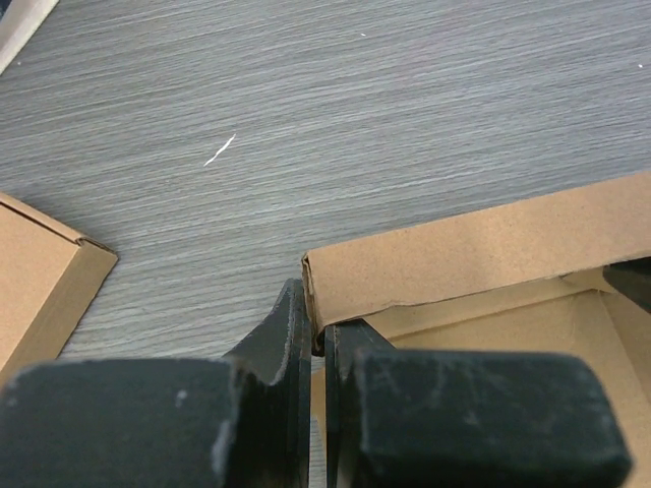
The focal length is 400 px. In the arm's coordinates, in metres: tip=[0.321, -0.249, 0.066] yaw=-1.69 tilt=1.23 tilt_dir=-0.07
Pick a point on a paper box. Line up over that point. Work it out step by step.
Paper box: pixel (18, 25)
Spot straight below the gripper: (317, 295)
Error right in the picture ≈ -0.216 m
Error up in the picture ≈ 0.205 m
Picture right, in the arm's axes = (cos(yaw), sin(yaw)) = (cos(-1.69), sin(-1.69)) = (-0.119, -0.993)
Picture up, in the arm's axes = (-sin(yaw), cos(yaw)) = (0.993, -0.119)
Move = error right × picture right + error up × picture up = -0.216 × (-0.119, -0.993) + 0.205 × (0.993, -0.119) = (0.229, 0.190) m
Target = tip + move = (0.321, -0.249) + (0.229, 0.190) = (0.550, -0.059) m
Distance to move = √(0.229² + 0.190²) = 0.298 m
Lined up before moving (within 0.02 m)? 0.298 ≥ 0.02, so no
